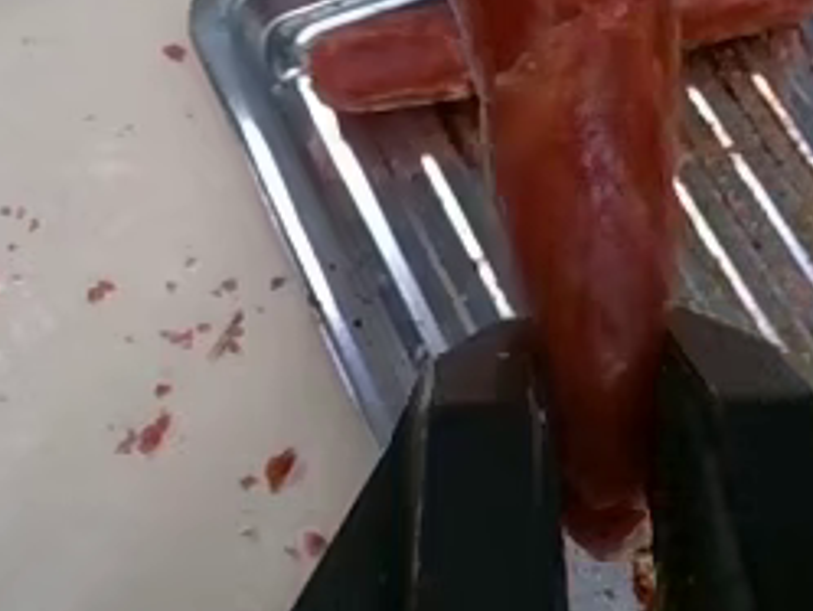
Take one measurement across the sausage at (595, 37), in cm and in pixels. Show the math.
Physical span ≈ 1.7 cm
Edge pixels: (470, 71), (675, 16)
Apparent span = √((675 - 470)² + (71 - 16)²) = 212 px
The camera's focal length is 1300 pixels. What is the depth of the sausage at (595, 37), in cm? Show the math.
Distance = focal length × physical span / apparent span = 1300 × 1.7 / 212 = 10.4 cm
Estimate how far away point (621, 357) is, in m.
0.092
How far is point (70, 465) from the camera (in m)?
0.195
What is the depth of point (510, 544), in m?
0.068
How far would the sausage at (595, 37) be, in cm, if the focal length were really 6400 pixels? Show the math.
Distance = focal length × physical span / apparent span = 6400 × 1.7 / 212 = 51.3 cm
